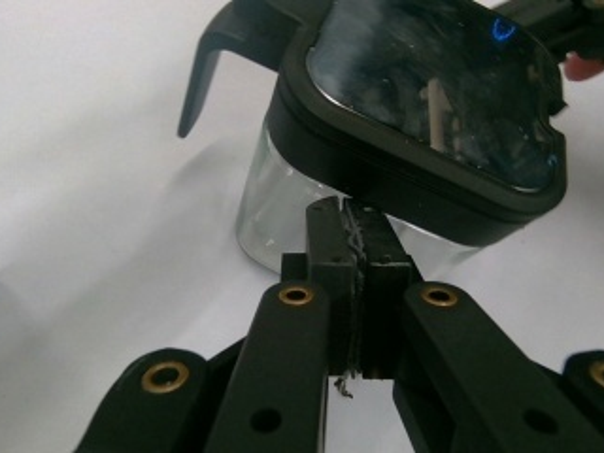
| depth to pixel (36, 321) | 13 cm |
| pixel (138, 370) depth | 6 cm |
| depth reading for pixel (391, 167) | 10 cm |
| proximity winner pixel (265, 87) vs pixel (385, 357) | pixel (385, 357) |
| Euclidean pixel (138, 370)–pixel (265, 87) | 17 cm |
